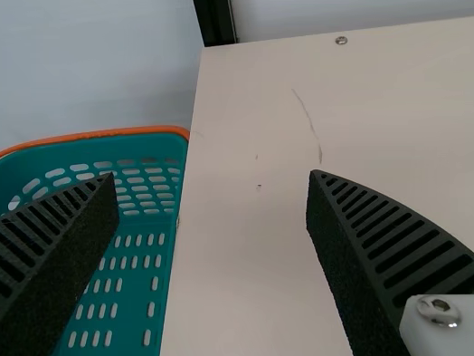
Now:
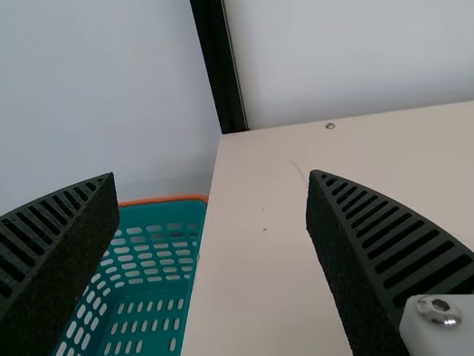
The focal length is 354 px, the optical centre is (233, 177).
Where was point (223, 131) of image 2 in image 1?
[206, 44]
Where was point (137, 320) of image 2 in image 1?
[116, 256]
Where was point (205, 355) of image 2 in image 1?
[190, 350]
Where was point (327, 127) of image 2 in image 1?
[337, 42]
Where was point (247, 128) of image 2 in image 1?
[236, 38]
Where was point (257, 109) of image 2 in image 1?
[248, 12]
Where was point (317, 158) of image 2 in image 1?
[324, 86]
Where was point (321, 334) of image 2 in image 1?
[328, 327]
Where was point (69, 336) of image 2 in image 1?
hidden
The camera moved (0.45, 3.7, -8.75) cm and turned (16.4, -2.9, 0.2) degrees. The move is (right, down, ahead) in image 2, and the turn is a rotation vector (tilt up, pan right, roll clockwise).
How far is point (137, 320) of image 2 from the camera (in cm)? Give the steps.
Same point in image 1: (116, 256)
Lens distortion: small
With the camera's turn undone = (116, 256) rotated by (-16.4, 2.9, -0.2) degrees = (124, 371)
Disparity in y = 371 - 320 = 51 px
Pixels from centre = 371 - 177 = 194 px
Depth = (focal length × move down - pixels from centre × move ahead) / disparity = (354 × 3.7 - 194 × (-8.75)) / 51 = (1309.8 - (-1697.5)) / 51 = 3007.3 / 51 = 59.0 cm
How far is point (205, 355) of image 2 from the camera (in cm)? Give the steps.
Same point in image 1: (190, 350)
Lens distortion: small
With the camera's turn undone = (190, 350) rotated by (-16.4, 2.9, -0.2) degrees = (202, 499)
Disparity in y = 499 - 355 = 144 px
Pixels from centre = 499 - 177 = 322 px
Depth = (focal length × move down - pixels from centre × move ahead) / disparity = (354 × 3.7 - 322 × (-8.75)) / 144 = (1309.8 - (-2817.5)) / 144 = 4127.3 / 144 = 28.7 cm
